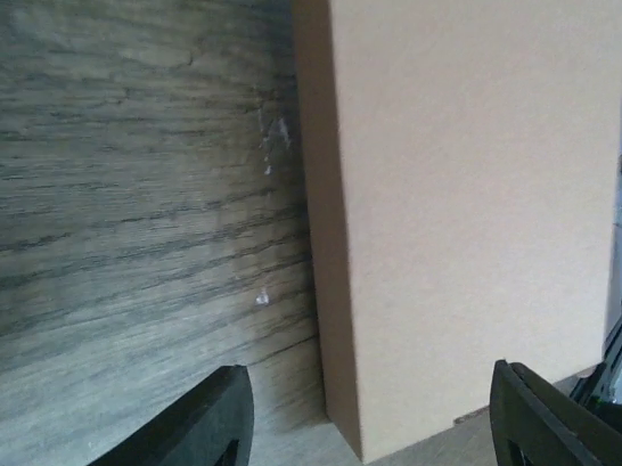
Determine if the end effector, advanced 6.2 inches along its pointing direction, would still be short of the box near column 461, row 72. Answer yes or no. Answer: no
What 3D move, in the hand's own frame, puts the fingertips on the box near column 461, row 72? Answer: 1.2 inches right, 2.2 inches up, 3.3 inches forward
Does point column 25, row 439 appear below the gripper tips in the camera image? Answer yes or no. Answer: yes
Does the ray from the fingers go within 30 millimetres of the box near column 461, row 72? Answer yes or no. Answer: no
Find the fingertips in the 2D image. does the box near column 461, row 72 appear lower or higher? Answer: higher
